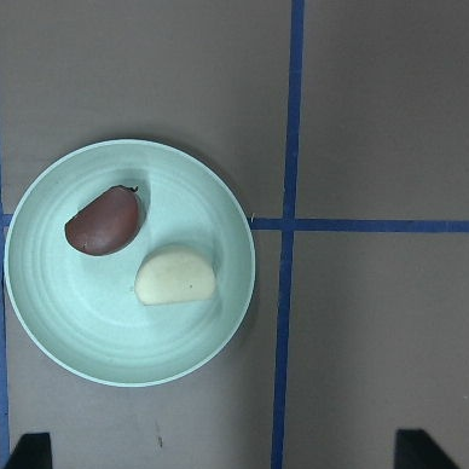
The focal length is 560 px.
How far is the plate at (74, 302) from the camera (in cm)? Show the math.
True size ≈ 19.9 cm
Edge pixels: (5, 262), (254, 262)
Size in pixels = 254 − 5 = 249 px
Depth = focal length × true size / size in pixels = 560 × 19.9 / 249 = 44.8 cm
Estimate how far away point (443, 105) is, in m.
0.449
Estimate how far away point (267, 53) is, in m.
0.444
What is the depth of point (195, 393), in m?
0.487
